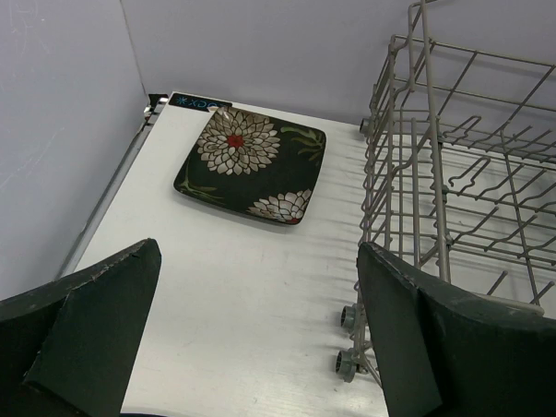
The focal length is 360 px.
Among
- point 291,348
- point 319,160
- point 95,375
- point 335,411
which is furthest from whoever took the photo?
point 319,160

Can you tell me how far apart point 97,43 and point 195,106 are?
0.612 ft

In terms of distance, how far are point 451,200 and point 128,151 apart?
1.749 feet

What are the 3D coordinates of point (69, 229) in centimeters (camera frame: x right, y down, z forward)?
(-28.9, 2.9, 49.3)

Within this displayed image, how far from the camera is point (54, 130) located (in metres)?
0.43

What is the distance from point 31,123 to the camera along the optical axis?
1.263 feet

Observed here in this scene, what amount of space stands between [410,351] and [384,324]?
0.072 feet

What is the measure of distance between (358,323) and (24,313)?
37.2 cm

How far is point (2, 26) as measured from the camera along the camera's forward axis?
12.87 inches

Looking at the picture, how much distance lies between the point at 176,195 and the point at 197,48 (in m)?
0.24

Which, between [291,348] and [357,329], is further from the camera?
[291,348]

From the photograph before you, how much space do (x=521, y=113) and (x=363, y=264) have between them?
590 millimetres

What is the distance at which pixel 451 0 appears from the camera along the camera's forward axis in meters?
0.47

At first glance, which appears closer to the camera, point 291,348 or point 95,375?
point 95,375

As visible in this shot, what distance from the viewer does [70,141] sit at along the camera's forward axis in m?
0.46

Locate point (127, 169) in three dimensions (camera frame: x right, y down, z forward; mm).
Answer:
(-240, -62, 570)

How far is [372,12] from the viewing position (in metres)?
0.49

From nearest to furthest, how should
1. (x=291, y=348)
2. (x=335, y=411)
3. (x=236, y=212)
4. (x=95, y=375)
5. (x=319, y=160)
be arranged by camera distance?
(x=95, y=375)
(x=335, y=411)
(x=291, y=348)
(x=236, y=212)
(x=319, y=160)

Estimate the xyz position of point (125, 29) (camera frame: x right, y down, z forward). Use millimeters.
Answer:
(-235, -275, 548)

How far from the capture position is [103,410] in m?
0.10

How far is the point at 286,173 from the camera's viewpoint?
55.2cm

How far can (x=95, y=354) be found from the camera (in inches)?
3.77
